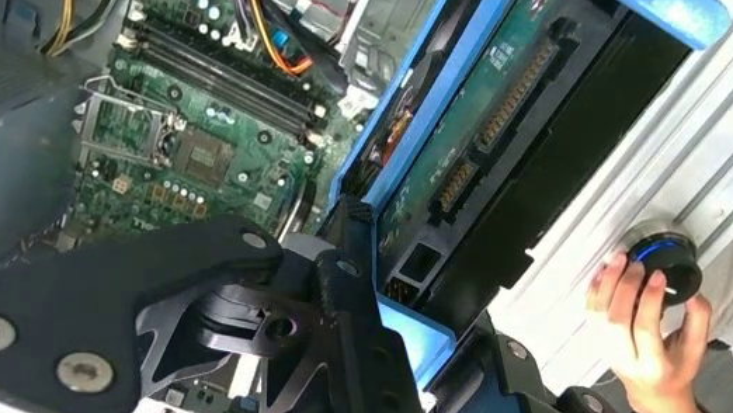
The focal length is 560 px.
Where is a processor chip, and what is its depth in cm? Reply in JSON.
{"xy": [204, 158], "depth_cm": 45.2}
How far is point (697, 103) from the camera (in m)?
0.44
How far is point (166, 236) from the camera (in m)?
0.10
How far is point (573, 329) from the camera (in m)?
0.56
